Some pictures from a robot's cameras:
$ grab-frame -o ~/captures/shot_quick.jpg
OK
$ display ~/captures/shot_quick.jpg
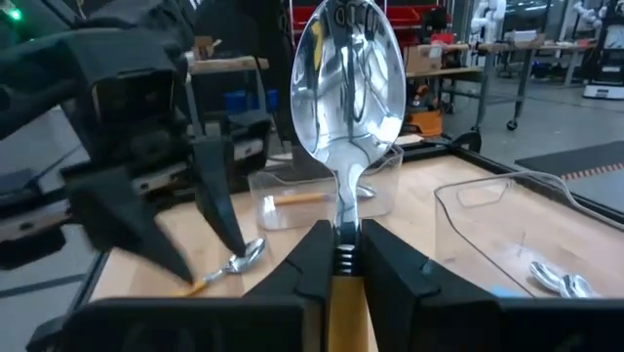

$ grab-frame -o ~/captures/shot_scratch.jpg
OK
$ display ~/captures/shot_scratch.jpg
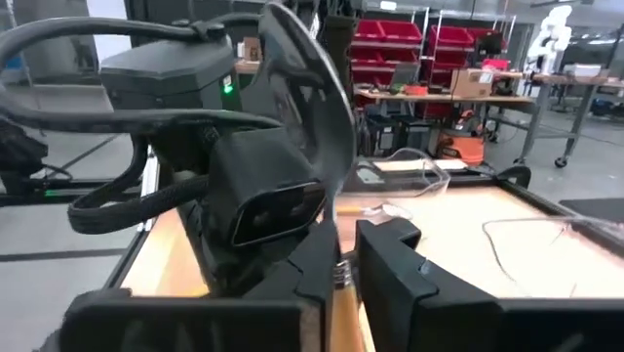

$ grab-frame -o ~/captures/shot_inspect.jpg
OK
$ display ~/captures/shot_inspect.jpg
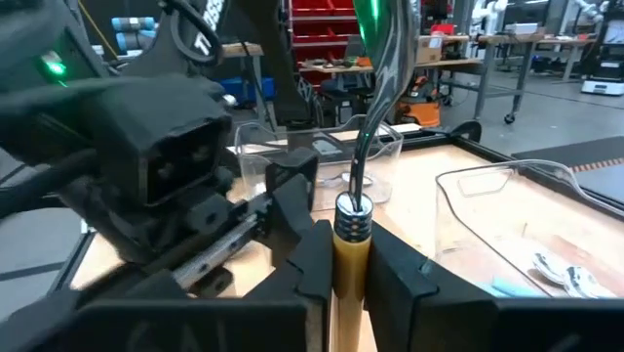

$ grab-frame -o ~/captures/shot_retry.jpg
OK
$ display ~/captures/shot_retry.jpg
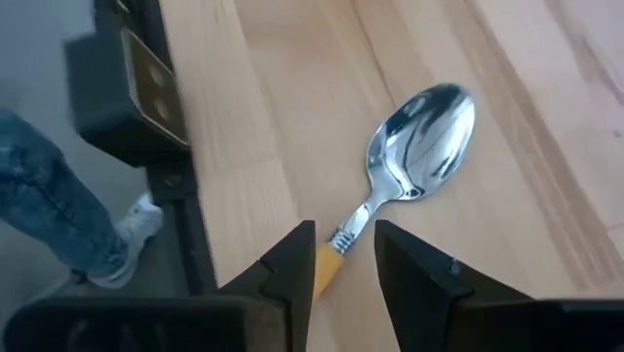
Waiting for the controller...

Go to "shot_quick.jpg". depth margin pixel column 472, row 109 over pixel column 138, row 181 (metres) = 3.68
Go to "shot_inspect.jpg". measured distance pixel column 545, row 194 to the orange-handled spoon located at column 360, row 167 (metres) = 0.56
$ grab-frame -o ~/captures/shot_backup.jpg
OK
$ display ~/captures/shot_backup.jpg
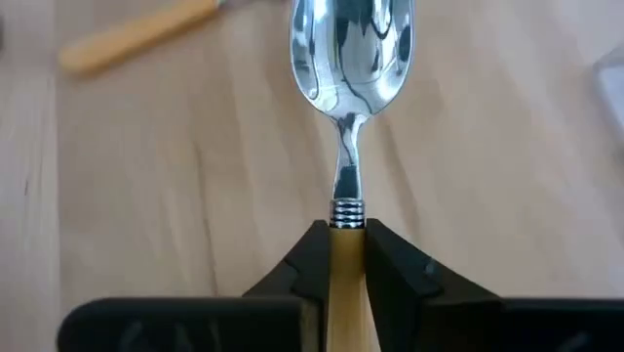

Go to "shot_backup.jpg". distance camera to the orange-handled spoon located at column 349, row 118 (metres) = 0.10
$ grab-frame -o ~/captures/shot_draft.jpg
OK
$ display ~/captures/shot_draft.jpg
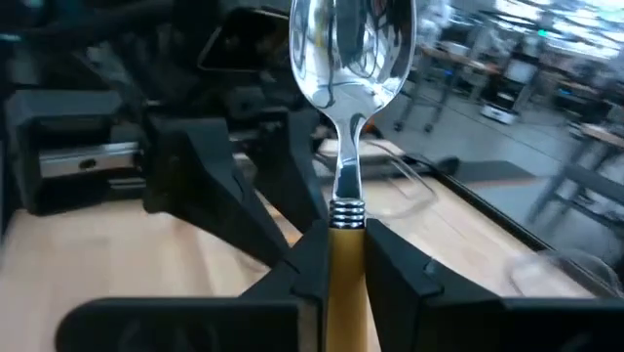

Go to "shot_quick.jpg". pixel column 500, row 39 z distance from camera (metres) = 3.18
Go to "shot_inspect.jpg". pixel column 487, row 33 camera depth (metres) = 3.03
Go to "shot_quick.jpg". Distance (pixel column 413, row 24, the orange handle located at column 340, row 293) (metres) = 4.64
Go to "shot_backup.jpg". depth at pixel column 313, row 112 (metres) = 0.19
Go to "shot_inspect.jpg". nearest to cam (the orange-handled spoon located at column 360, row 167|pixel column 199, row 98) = orange-handled spoon located at column 360, row 167
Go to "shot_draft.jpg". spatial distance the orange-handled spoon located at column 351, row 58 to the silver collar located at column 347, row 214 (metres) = 0.05
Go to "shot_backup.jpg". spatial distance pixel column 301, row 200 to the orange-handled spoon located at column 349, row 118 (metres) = 0.09
